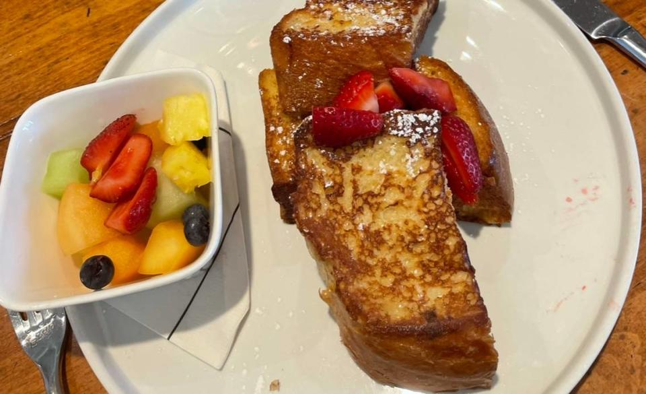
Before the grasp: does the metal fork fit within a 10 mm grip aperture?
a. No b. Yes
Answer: a.
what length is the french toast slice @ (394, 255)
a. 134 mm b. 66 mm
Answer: a.
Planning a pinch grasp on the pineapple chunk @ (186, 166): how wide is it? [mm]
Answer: 18 mm.
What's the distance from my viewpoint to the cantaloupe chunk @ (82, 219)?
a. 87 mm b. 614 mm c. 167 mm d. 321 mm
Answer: d.
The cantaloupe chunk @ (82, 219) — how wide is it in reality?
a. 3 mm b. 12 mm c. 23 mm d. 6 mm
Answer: c.
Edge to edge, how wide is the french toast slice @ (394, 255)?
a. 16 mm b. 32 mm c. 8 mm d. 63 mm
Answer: d.
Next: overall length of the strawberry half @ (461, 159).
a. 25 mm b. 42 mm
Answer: b.
